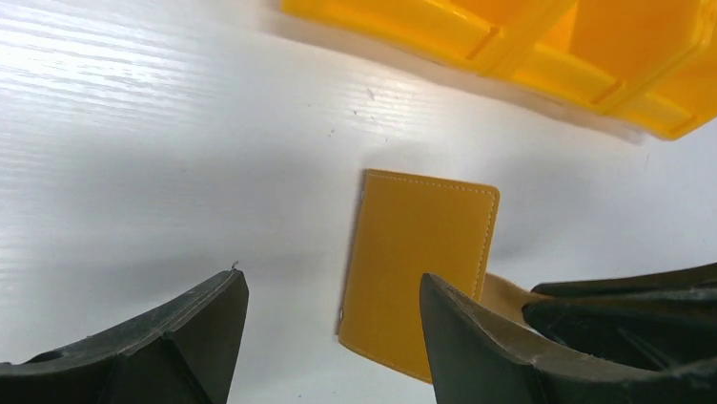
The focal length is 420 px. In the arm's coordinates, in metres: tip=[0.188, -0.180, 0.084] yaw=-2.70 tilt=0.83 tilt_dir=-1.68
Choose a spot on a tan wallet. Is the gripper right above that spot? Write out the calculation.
Tan wallet: at (426, 217)
Where the gripper would land: (262, 238)
Error right in the image ≈ 0.075 m
Error up in the image ≈ 0.012 m
Image right, in the arm's axes = (cos(yaw), sin(yaw)) = (cos(-2.70), sin(-2.70)) = (-0.904, -0.427)
Image up, in the arm's axes = (-sin(yaw), cos(yaw)) = (0.427, -0.904)
Move = error right · image right + error up · image up = 0.075 · (-0.904, -0.427) + 0.012 · (0.427, -0.904) = (-0.063, -0.043) m
New position = tip + move = (0.188, -0.180) + (-0.063, -0.043) = (0.125, -0.223) m
Distance to move = √((-0.063)² + (-0.043)²) = 0.076 m
Lined up (within 0.02 m)? 0.076 ≥ 0.02, so no
